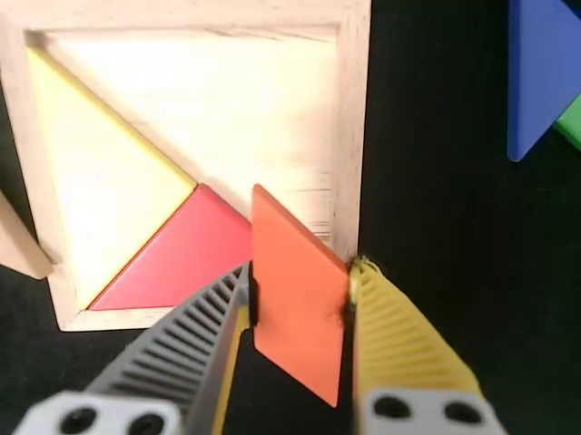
How much is the distance from the wooden tray at pixel [351, 109] to the point at [305, 78]? [centimetres]
1.9 cm
What distance is there between the red triangle at pixel [182, 254] and the yellow triangle at pixel [100, 189]? [centimetres]
3.7 cm
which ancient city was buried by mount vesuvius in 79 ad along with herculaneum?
pompeii
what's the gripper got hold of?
an orange parallelogram piece
Estimate the distance from the camera to the red triangle at pixel [182, 254]. [centimetres]
15.5 cm
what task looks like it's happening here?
putting together a tangram-style puzzle
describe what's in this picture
a gripper holds a flat colored piece over a square wooden frame that has a couple of pieces in it, with more pieces lying around on a black surface.
